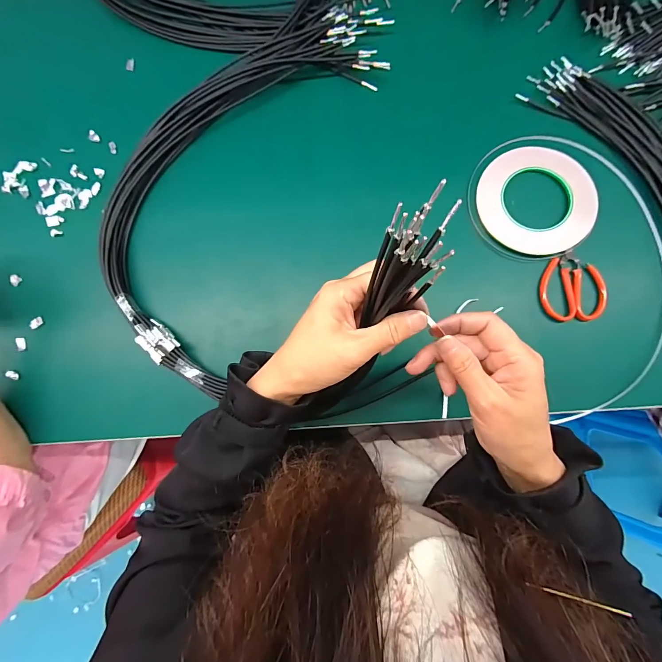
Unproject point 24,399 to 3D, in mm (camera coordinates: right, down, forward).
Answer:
(-356, 80, 391)

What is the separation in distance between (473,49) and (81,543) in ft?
3.175

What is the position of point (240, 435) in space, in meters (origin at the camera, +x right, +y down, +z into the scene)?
(-0.072, 0.084, 0.268)

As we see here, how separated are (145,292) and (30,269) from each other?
15.1 cm

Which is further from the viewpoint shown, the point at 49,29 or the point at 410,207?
the point at 49,29

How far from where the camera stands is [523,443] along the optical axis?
0.233 meters

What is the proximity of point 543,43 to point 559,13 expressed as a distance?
0.047 m

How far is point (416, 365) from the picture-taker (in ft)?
0.875

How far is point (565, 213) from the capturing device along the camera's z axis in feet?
1.298

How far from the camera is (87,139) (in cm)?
42.6

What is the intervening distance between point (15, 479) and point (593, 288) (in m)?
0.661

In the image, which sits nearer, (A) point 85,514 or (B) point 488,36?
(B) point 488,36

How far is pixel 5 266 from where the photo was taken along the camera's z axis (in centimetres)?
41.2

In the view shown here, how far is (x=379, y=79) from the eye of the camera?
16.55 inches

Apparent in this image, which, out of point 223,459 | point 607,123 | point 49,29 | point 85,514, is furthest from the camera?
point 85,514

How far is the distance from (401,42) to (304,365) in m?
0.442

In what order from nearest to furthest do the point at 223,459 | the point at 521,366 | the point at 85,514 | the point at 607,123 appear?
the point at 521,366 < the point at 223,459 < the point at 607,123 < the point at 85,514

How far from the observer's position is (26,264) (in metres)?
0.414

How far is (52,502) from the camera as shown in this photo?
0.486 m

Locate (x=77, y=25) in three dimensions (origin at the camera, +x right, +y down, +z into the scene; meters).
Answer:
(-0.336, -0.405, 0.446)

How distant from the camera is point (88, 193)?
0.422m

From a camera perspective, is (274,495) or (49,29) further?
(49,29)

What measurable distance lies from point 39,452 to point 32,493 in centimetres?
13.2
